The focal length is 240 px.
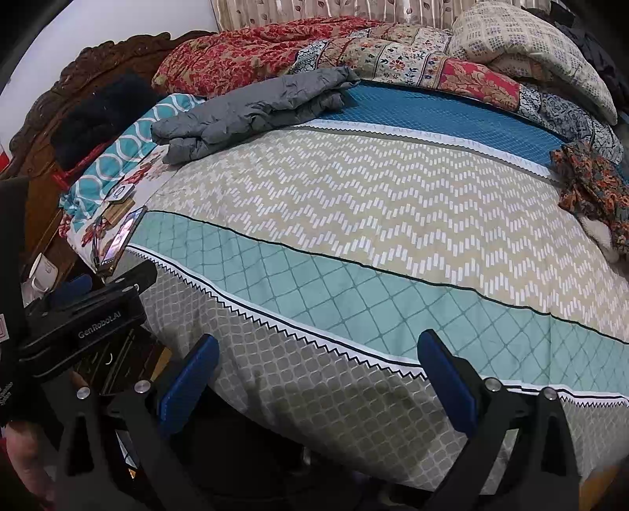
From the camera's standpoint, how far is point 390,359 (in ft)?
0.628

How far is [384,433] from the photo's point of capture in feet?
0.504

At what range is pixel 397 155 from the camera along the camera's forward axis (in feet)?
1.154

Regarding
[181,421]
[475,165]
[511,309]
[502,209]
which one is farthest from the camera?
[475,165]

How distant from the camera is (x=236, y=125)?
0.396 metres

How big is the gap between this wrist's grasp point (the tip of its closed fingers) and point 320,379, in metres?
0.085

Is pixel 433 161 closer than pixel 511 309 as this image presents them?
No

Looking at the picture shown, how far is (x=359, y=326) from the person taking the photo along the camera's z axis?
0.214m

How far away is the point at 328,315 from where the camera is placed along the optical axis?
22.3 centimetres

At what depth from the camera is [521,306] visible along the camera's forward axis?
0.592ft

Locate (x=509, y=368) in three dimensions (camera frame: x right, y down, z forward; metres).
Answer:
(0.176, 0.091, 0.152)

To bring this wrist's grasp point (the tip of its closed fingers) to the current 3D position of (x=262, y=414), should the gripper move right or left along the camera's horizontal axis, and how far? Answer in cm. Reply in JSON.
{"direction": "left", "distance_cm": 5.0}

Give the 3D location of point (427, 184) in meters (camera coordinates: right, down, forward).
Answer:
(0.156, -0.116, 0.298)

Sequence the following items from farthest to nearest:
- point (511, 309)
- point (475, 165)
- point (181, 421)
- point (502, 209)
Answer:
point (475, 165) > point (502, 209) > point (511, 309) > point (181, 421)

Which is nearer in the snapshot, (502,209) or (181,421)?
(181,421)

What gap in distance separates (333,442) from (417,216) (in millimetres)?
257

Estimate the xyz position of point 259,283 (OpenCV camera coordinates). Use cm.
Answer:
(-6.1, 1.6, 25.6)

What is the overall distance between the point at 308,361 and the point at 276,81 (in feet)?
1.910

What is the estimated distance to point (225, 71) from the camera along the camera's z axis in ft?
2.072

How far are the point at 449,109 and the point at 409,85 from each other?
153 mm

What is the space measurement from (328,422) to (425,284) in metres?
0.156

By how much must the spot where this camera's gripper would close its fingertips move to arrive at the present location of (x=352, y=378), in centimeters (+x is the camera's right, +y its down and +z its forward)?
(3.0, 5.7, 5.9)

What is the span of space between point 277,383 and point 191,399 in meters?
0.128

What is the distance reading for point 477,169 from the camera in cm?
29.6

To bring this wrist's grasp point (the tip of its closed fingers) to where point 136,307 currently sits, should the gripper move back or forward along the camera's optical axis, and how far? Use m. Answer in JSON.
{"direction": "back", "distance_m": 0.028}

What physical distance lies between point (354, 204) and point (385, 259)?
9.2 cm

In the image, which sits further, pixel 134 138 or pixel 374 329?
pixel 134 138
